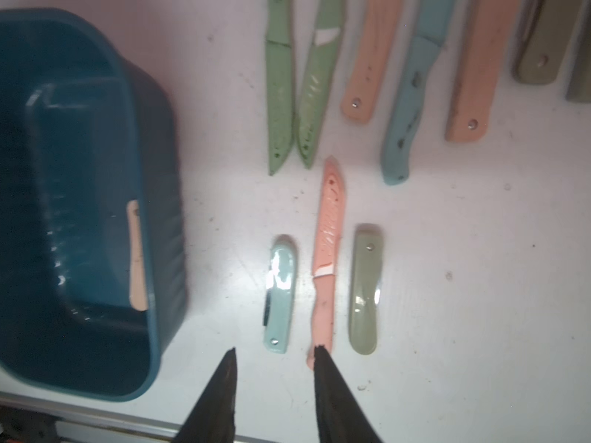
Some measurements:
1. Could you check which is nearer to the camera, pixel (406,109) or pixel (187,251)?
Options: pixel (406,109) | pixel (187,251)
pixel (406,109)
2. Distance from pixel (448,240) to pixel (406,109)?
Options: 188 millimetres | 97 millimetres
97 millimetres
3. Depth estimate for pixel (207,304), please.
Options: 230 millimetres | 340 millimetres | 155 millimetres | 503 millimetres
230 millimetres
4. What's the range from the camera to pixel (473,217)?
Options: 93 millimetres | 193 millimetres
193 millimetres
5. Would pixel (160,282) be farther from the viewpoint than pixel (108,336)?
Options: Yes | No
No
6. What's the distance to pixel (448,240) from the camera position?
Options: 349 millimetres | 199 millimetres | 113 millimetres | 614 millimetres
199 millimetres
7. Distance between pixel (160,282) and pixel (207,304) please
Options: 100 millimetres | 68 millimetres
68 millimetres
